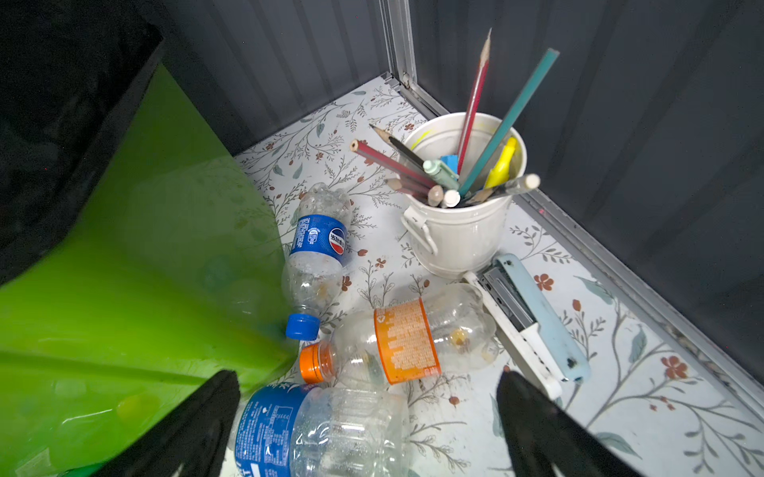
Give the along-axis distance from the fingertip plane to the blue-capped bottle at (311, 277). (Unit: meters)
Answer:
0.154 m.
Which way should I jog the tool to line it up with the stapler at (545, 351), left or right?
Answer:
Right.
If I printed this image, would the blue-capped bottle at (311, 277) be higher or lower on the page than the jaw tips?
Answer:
Higher.
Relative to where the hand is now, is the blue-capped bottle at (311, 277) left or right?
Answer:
Left.
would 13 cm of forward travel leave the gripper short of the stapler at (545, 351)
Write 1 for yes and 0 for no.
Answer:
0
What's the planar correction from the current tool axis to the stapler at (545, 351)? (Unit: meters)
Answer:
Right: 0.135 m, down: 0.078 m.
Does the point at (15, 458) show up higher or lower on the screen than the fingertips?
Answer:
Lower.
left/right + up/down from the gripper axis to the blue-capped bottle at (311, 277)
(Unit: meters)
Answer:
Left: 0.053 m, down: 0.066 m.
